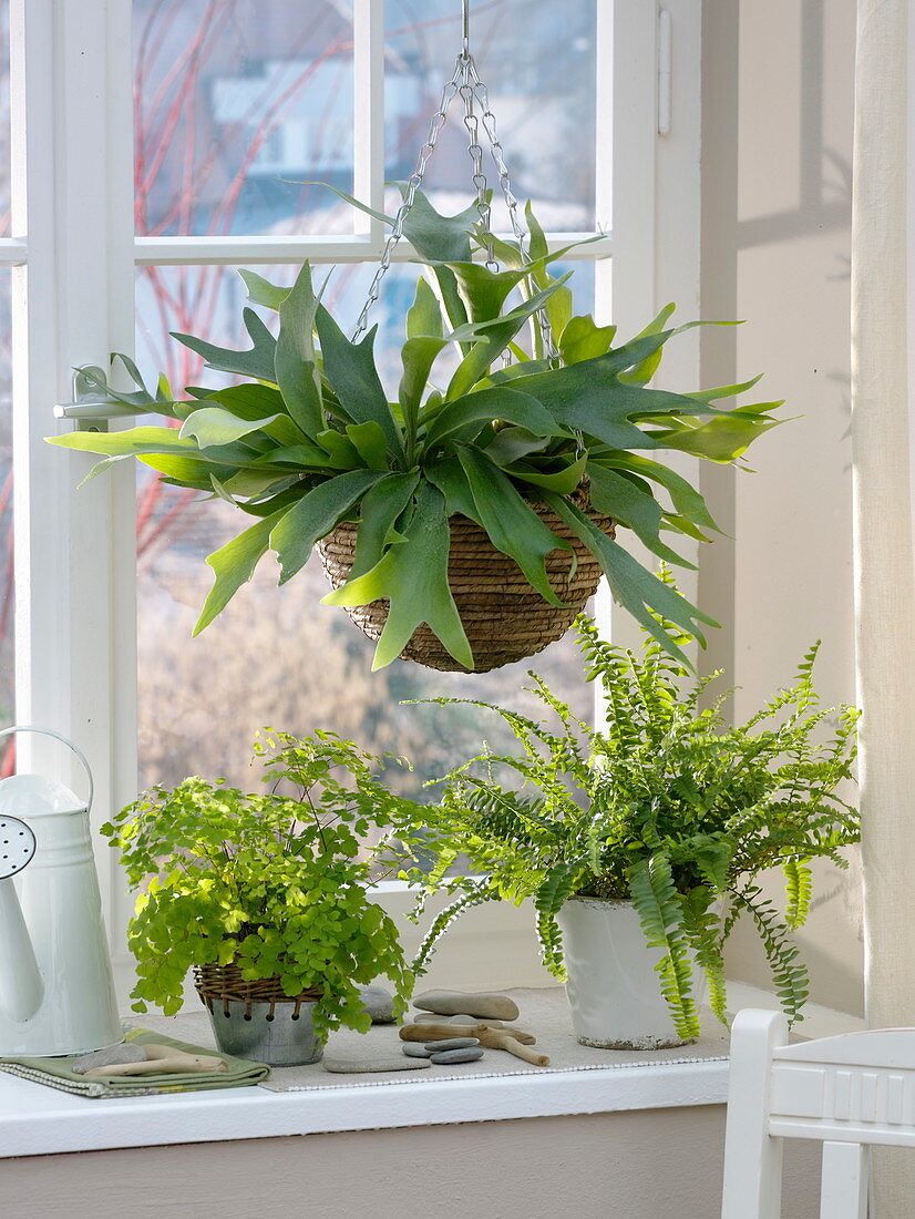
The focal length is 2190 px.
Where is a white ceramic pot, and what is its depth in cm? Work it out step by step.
Position in the image: (614, 977)
Opposite edges: (581, 898), (645, 1048)
Span in the image = sqrt((645 - 581)^2 + (1048 - 898)^2) = 163 px
Actual span: about 15.6 cm
Depth = focal length * actual span / span in the image = 2190 * 15.6 / 163 = 209.6 cm
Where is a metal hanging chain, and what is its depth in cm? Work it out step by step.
Position in the image: (411, 193)
Opposite edges: (355, 341), (460, 57)
Span in the image = sqrt((460 - 355)^2 + (341 - 57)^2) = 303 px
Actual span: about 27.4 cm
Depth = focal length * actual span / span in the image = 2190 * 27.4 / 303 = 198.0 cm
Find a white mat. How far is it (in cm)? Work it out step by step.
Position in the image: (495, 1064)
Opposite edges: (144, 1025), (723, 1045)
Span in the image = sqrt((723 - 144)^2 + (1045 - 1025)^2) = 579 px
Actual span: about 55.7 cm
Depth = focal length * actual span / span in the image = 2190 * 55.7 / 579 = 210.7 cm
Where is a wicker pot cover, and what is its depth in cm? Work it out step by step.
Position in the image: (484, 593)
Opposite edges: (336, 587), (596, 587)
Span in the image = 596 - 336 = 260 px
Actual span: about 21.4 cm
Depth = focal length * actual span / span in the image = 2190 * 21.4 / 260 = 180.3 cm
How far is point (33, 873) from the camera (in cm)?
204.4
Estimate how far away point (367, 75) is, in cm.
226.3
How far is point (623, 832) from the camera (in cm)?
204.8
